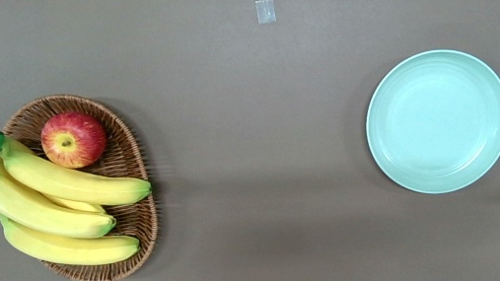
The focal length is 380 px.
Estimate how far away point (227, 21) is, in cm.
51.6
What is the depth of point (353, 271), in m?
0.58
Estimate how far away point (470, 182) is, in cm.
53.2
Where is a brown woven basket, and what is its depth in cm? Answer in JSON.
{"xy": [121, 160], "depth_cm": 54.4}
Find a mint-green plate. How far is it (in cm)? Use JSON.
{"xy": [439, 110], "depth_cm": 53.3}
